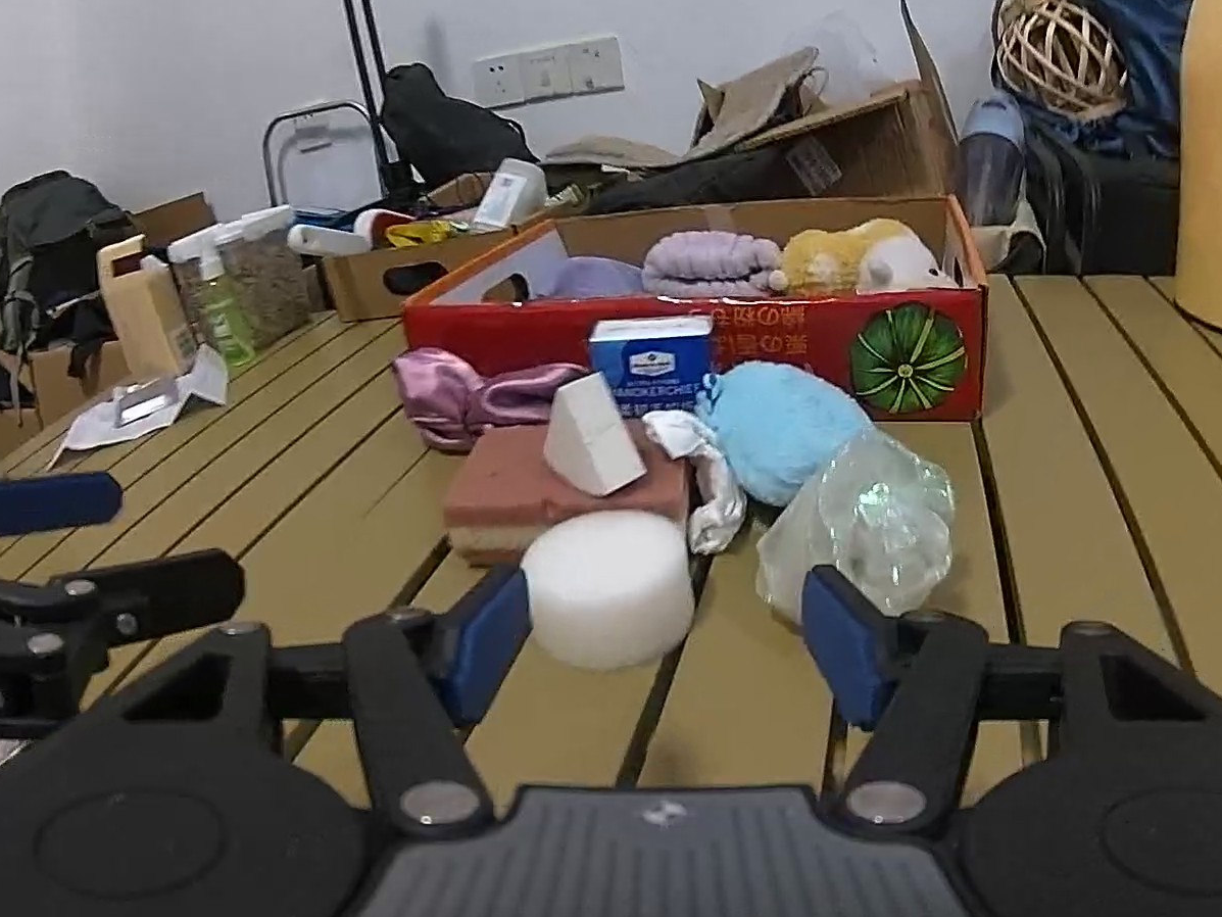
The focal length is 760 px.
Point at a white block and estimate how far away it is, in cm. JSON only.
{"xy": [593, 454], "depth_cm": 27.8}
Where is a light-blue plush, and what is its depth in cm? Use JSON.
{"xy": [780, 422], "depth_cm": 28.9}
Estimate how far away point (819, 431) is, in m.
0.288
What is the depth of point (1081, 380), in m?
0.376
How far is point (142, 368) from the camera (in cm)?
62.6
